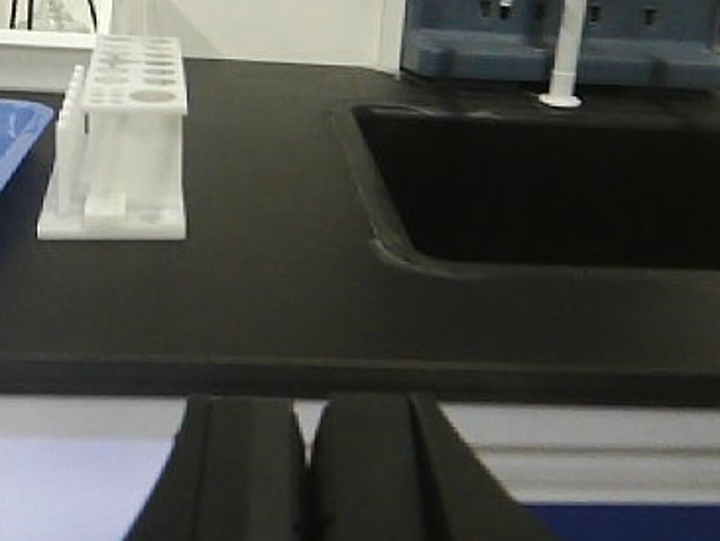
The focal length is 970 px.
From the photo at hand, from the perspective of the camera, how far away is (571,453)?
0.593m

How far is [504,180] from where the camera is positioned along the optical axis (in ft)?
3.535

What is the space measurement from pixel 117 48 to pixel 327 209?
215 mm

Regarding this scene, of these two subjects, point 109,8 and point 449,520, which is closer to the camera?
point 449,520

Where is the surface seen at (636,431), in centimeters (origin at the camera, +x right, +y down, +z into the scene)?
(16.1, 9.3, 58.6)

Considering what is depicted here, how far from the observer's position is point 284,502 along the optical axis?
3.93 inches

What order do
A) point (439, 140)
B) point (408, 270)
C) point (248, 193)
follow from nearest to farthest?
point (408, 270) < point (248, 193) < point (439, 140)

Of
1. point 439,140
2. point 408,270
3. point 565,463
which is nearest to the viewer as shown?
point 565,463

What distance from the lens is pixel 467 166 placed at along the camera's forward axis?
1.067 meters

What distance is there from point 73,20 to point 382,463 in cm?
104.4

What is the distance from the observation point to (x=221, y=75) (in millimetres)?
1117

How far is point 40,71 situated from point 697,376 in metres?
0.705

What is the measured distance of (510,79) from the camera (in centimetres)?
114.1

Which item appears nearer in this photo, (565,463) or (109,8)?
(565,463)

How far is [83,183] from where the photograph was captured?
686mm

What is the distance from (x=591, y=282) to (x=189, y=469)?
1.909 feet

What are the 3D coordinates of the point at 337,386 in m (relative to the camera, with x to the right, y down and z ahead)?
(-0.012, 0.063, 0.533)

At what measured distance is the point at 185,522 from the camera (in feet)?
0.313

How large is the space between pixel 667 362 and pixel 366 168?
0.349 metres

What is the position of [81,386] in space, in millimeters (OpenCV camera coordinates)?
(-148, 62, 519)

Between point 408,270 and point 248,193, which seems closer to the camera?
point 408,270

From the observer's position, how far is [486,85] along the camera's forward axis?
114.9 centimetres

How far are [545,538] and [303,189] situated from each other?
696 mm
